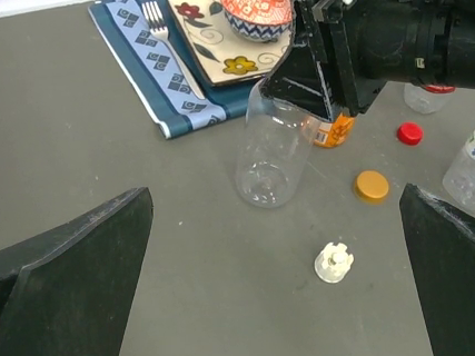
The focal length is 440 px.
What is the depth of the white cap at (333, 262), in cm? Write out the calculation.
True size ≈ 4.1 cm
Endpoints: (321, 278), (346, 246)
Size in the image = √((346 − 321)² + (278 − 246)²) = 41 px
Distance = focal length × true size ÷ size in the image = 440 × 4.1 ÷ 41 = 44.0 cm
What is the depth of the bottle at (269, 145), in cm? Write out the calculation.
True size ≈ 6.3 cm
Endpoints: (244, 137), (307, 158)
Size in the image = √((307 − 244)² + (158 − 137)²) = 66 px
Distance = focal length × true size ÷ size in the image = 440 × 6.3 ÷ 66 = 42.0 cm
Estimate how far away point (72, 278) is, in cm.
9.5
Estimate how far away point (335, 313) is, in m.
0.413
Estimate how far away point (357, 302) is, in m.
0.424
